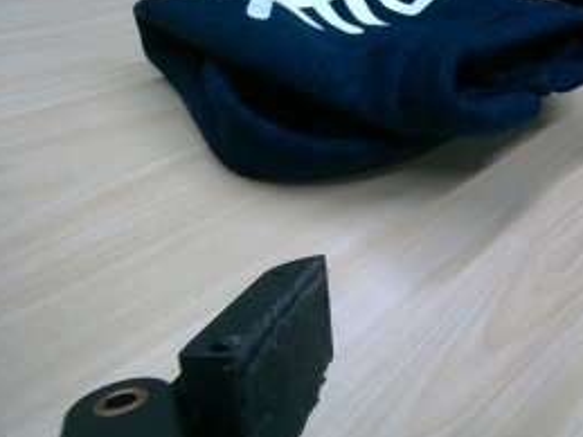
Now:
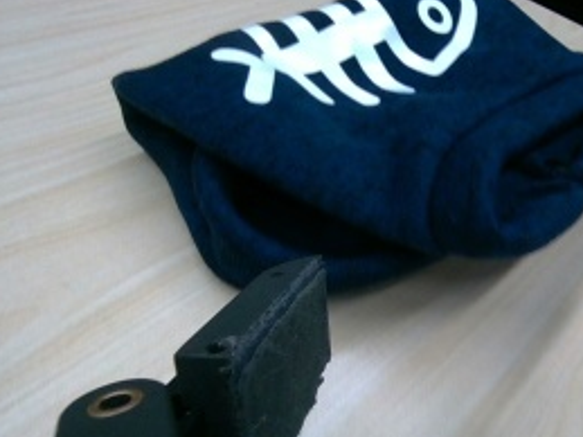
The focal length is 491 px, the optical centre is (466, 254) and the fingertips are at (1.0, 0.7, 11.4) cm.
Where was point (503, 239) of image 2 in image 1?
[457, 108]
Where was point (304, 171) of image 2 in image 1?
[297, 66]
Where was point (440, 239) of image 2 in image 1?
[408, 113]
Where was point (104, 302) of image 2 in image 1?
[128, 179]
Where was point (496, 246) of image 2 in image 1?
[452, 115]
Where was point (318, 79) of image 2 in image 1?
[310, 12]
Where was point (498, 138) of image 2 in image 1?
[458, 39]
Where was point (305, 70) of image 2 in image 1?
[298, 5]
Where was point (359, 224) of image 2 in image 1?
[342, 105]
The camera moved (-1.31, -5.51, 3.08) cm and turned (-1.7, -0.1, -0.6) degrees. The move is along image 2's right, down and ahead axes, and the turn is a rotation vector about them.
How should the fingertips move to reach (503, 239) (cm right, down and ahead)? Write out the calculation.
In image 1: (457, 108)
Lens distortion: small
Corrected for the turn = (457, 108) rotated by (1.7, 0.1, 0.6) degrees = (459, 92)
Parallax in y = 92 - 239 = -147 px
Pixels from centre = 92 - 254 = -162 px
Depth = (focal length × move down - pixels from centre × move ahead) / parallax = (491 × (-5.51) - (-162) × 3.08) / (-147) = (-2705.41 - (-498.96)) / (-147) = -2206.45 / (-147) = 15.0 cm
Right of the camera = (x - centre x) × depth / focal length = (503 - 466) × 15.0 / 491 = 1.1 cm
Down from the camera = (y - centre y) × depth / focal length = (239 - 254) × 15.0 / 491 = -0.5 cm
From the fingertips = (right, down, depth) - fingertips = (1.1, -0.5, 15.0) - (1.0, 0.7, 11.4) = (0.1, -1.2, 3.6) cm
Between the fingers? no
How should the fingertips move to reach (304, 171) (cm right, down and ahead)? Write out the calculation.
In image 1: (297, 66)
Lens distortion: small
Corrected for the turn = (297, 66) rotated by (1.7, 0.1, 0.6) degrees = (298, 47)
Parallax in y = 47 - 171 = -124 px
Pixels from centre = 47 - 254 = -207 px
Depth = (focal length × move down - pixels from centre × move ahead) / parallax = (491 × (-5.51) - (-207) × 3.08) / (-124) = (-2705.41 - (-637.56)) / (-124) = -2067.85 / (-124) = 16.7 cm
Right of the camera = (x - centre x) × depth / focal length = (304 - 466) × 16.7 / 491 = -5.5 cm
Down from the camera = (y - centre y) × depth / focal length = (171 - 254) × 16.7 / 491 = -2.8 cm
From the fingertips = (right, down, depth) - fingertips = (-5.5, -2.8, 16.7) - (1.0, 0.7, 11.4) = (-6.5, -3.5, 5.3) cm
Between the fingers? no
